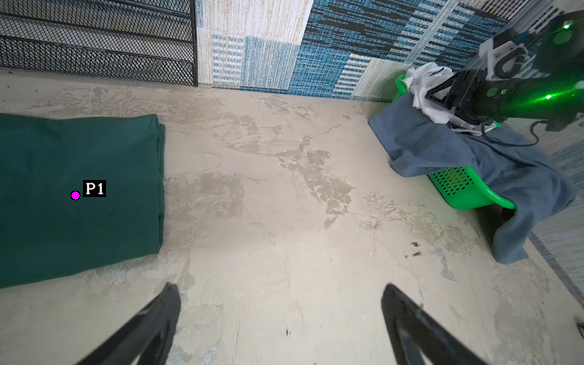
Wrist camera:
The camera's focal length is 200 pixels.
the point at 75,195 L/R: Left.
